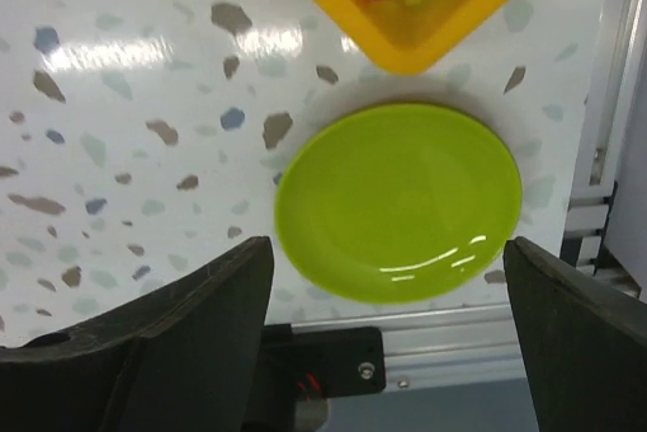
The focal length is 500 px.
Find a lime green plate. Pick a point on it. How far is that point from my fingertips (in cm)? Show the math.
Where the fingertips would meet: pixel (385, 242), depth: about 14.9 cm
Lime green plate: pixel (398, 202), depth: about 32.0 cm
Ahead = object depth - fingertip depth = 32.0 - 14.9 = 17.1 cm
Right of the fingertips: about 0.7 cm
Down from the fingertips: about -0.5 cm
Distance = sqrt(ahead^2 + right^2 + down^2) = sqrt(17.1^2 + 0.7^2 + (-0.5)^2) = 17.1 cm
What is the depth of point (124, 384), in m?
0.07
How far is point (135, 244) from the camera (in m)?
0.33
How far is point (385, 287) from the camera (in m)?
0.35
